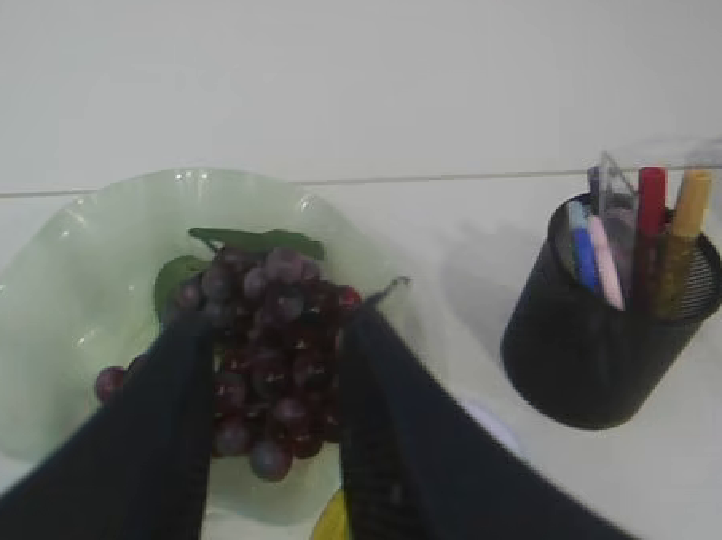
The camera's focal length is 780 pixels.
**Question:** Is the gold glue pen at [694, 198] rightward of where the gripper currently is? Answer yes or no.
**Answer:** yes

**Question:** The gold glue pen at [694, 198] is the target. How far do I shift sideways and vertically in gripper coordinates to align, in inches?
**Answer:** Move 7.9 inches right and 3.2 inches down.

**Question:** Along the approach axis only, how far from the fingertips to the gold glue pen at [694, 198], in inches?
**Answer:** Around 9.6 inches to go.

